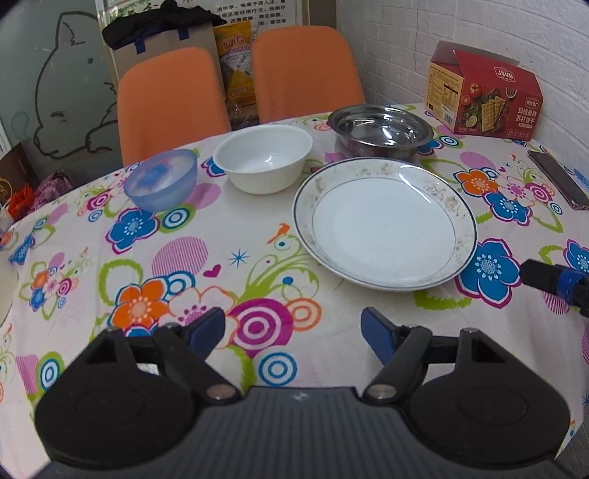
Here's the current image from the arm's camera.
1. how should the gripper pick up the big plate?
Pinch the rim gently, keep it level
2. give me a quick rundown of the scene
A table with a bright floral cloth holds a large white plate and three bowls: one blue, one white and one shiny metal. A red box with food pictures sits near a white brick wall, with a dark flat slab by the right edge. Two orange chairs stand behind the table, and black gripper fingers show at the bottom.
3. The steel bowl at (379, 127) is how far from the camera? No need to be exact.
35 cm
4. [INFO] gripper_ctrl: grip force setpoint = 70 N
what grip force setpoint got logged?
70 N
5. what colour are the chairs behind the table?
Orange
